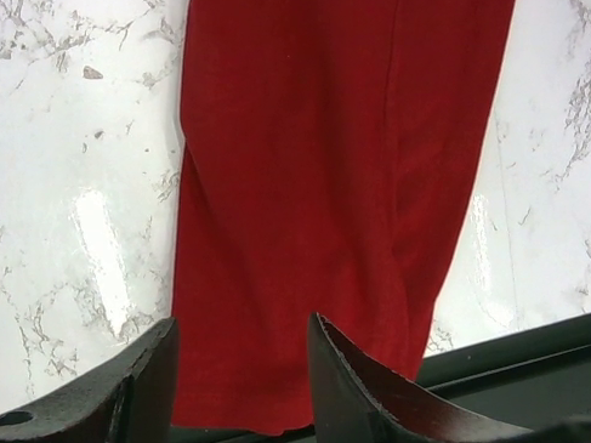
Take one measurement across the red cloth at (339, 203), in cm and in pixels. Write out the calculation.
Actual size ≈ 17.8 cm
Edge pixels: (181, 197), (465, 208)
Size in the image = √((465 − 181)² + (208 − 197)²) = 284 px
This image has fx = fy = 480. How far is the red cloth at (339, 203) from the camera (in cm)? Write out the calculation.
Distance from the camera = focal length × actual size / size in the image = 480 × 17.8 / 284 = 30.1 cm
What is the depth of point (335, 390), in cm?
10.2
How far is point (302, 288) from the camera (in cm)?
29.0
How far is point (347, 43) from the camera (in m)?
0.275
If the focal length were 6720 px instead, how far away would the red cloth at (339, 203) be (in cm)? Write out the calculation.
Distance from the camera = focal length × actual size / size in the image = 6720 × 17.8 / 284 = 421.2 cm
